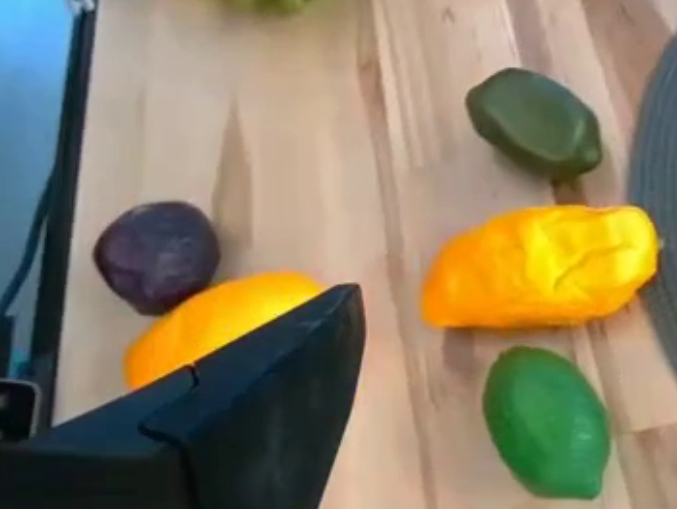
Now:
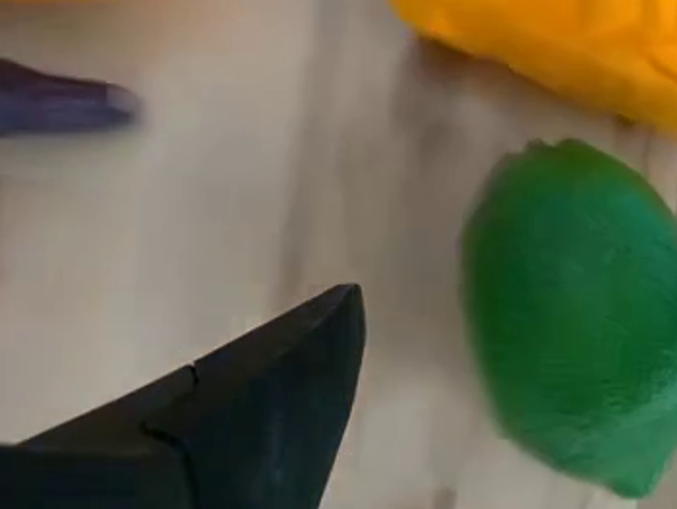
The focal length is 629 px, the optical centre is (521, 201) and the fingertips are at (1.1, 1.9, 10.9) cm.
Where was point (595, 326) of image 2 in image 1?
[540, 417]
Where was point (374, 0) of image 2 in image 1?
[422, 320]
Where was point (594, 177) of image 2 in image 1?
[521, 358]
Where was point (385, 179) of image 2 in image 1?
[453, 397]
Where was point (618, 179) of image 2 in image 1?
[532, 355]
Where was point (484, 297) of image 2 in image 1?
[497, 426]
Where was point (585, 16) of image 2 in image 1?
[491, 298]
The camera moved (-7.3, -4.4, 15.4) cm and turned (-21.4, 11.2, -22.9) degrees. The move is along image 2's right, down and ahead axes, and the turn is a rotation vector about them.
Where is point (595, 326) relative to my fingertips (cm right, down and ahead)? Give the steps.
In image 1: (540, 417)
Lens distortion: small
With the camera's turn undone = (540, 417) rotated by (21.4, -11.2, 22.9) degrees = (383, 148)
Parallax in x = 383 - 595 = -212 px
Pixels from centre = 383 - 521 = -138 px
Depth = (focal length * move right - pixels from centre * move ahead) / parallax = (629 * (-7.3) - (-138) * 15.4) / (-212) = (-4591.7 - (-2125.2)) / (-212) = -2466.5 / (-212) = 11.6 cm
Right of the camera = (x - centre x) * depth / focal length = (595 - 521) * 11.6 / 629 = 1.4 cm
Down from the camera = (y - centre y) * depth / focal length = (326 - 201) * 11.6 / 629 = 2.3 cm
Offset = (right, down, depth) - fingertips = (1.4, 2.3, 11.6) - (1.1, 1.9, 10.9) = (0.3, 0.4, 0.7) cm
Is that point where the fingertips would close? yes
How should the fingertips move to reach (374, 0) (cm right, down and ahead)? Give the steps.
In image 1: (422, 320)
Lens distortion: small
With the camera's turn undone = (422, 320) rotated by (21.4, -11.2, 22.9) degrees = (297, 10)
Parallax in x = 297 - 374 = -77 px
Pixels from centre = 297 - 521 = -224 px
Depth = (focal length * move right - pixels from centre * move ahead) / parallax = (629 * (-7.3) - (-224) * 15.4) / (-77) = (-4591.7 - (-3449.6)) / (-77) = -1142.1 / (-77) = 14.8 cm
Right of the camera = (x - centre x) * depth / focal length = (374 - 521) * 14.8 / 629 = -3.5 cm
Down from the camera = (y - centre y) * depth / focal length = (0 - 201) * 14.8 / 629 = -4.7 cm
Offset = (right, down, depth) - fingertips = (-3.5, -4.7, 14.8) - (1.1, 1.9, 10.9) = (-4.6, -6.6, 3.9) cm
Is that point where the fingertips would close? no
